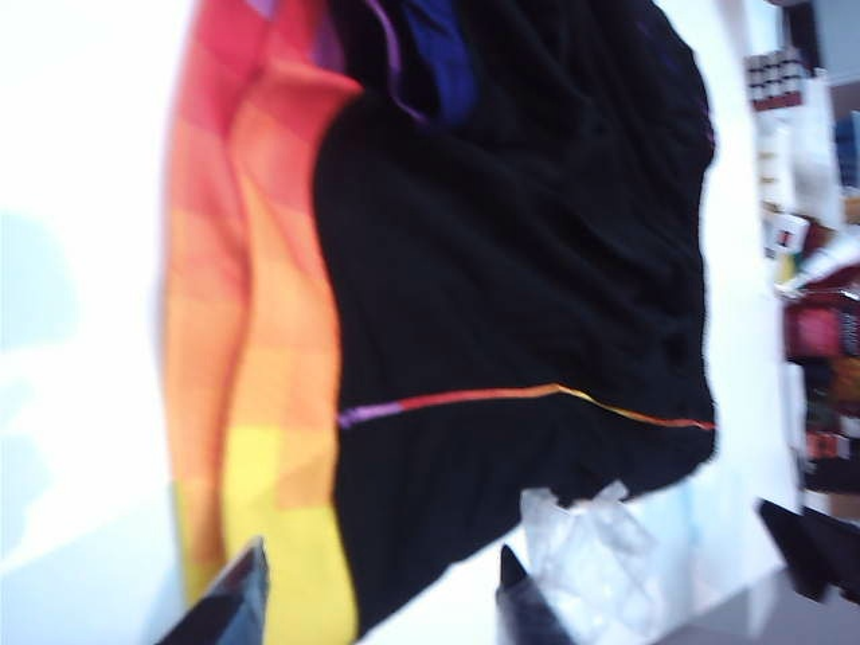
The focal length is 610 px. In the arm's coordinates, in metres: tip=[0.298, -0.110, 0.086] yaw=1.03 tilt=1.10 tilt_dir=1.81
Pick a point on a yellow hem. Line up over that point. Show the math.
Yellow hem: at (270, 511)
Going straight down, the gripper lands at: (146, 522)
Offset right in the picture ≈ 0.028 m
Offset up in the picture ≈ 0.000 m
Picture right, in the arm's axes = (cos(yaw), sin(yaw)) = (cos(1.03), sin(1.03)) = (0.515, 0.857)
Picture up, in the arm's axes = (-sin(yaw), cos(yaw)) = (-0.857, 0.515)
Move = offset right × picture right + offset up × picture up = 0.028 × (0.515, 0.857) + 0.000 × (-0.857, 0.515) = (0.014, 0.024) m
Goal = tip + move = (0.298, -0.110) + (0.014, 0.024) = (0.312, -0.086) m
Length of the move = √(0.014² + 0.024²) = 0.028 m
Already lined up (within 0.02 m)? 0.028 ≥ 0.02, so no
